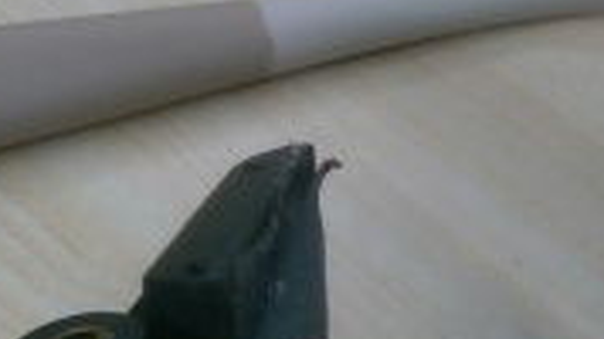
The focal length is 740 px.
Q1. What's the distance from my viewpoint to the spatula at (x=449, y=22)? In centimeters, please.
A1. 16.1 centimeters

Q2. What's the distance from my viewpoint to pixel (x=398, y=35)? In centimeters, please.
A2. 16.0 centimeters

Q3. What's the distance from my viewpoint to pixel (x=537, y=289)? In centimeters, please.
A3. 13.7 centimeters

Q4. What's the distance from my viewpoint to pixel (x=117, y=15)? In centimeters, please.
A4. 15.4 centimeters

